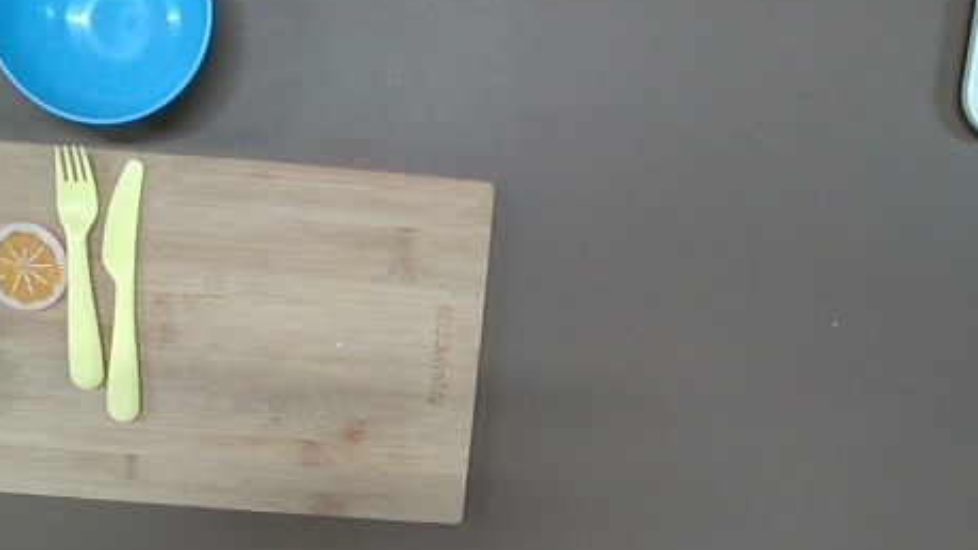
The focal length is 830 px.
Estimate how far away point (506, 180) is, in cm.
55.4
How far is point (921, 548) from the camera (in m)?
0.609
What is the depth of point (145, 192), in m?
0.535
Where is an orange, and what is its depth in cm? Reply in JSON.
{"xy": [24, 263], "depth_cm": 53.7}
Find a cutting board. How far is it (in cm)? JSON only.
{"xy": [312, 299], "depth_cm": 55.1}
